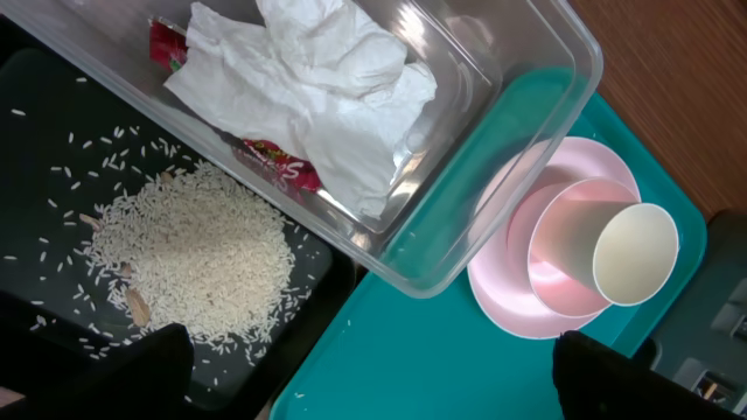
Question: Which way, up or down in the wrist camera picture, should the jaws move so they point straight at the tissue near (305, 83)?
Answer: up

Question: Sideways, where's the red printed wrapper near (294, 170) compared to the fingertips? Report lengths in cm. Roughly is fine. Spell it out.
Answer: five centimetres left

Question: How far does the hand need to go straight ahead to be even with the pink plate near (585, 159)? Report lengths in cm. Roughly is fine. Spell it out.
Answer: twenty-five centimetres

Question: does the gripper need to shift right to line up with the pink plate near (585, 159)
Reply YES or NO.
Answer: YES

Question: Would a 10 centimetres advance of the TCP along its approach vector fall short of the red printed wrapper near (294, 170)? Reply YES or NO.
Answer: YES

